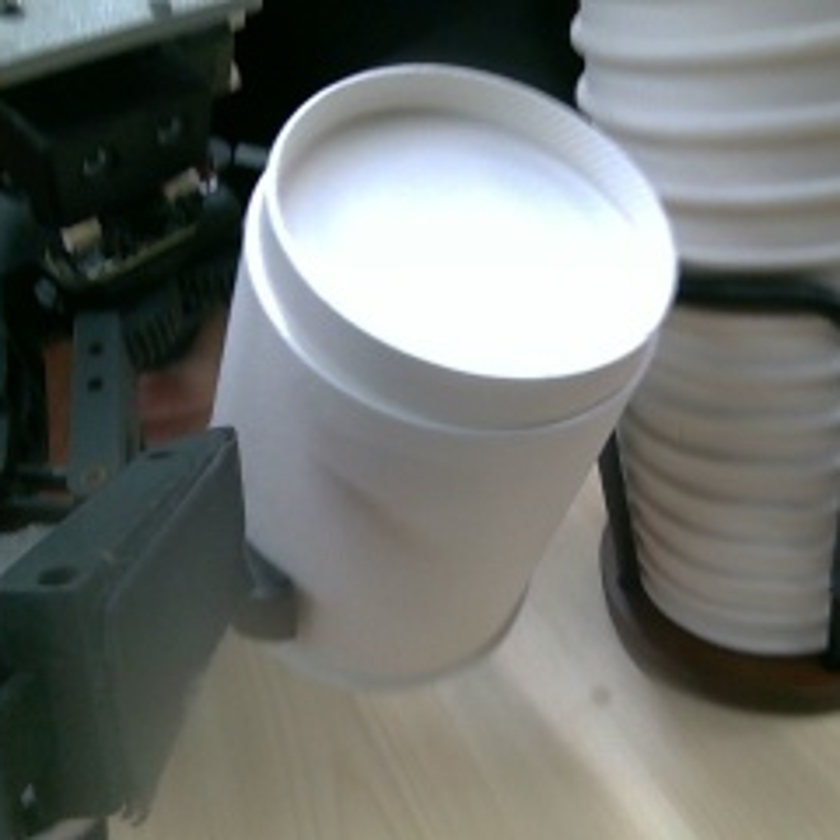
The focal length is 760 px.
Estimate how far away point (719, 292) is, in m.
0.153
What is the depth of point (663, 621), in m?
0.230
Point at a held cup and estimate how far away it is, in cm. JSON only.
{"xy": [432, 404], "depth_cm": 9.4}
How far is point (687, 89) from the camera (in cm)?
13.7
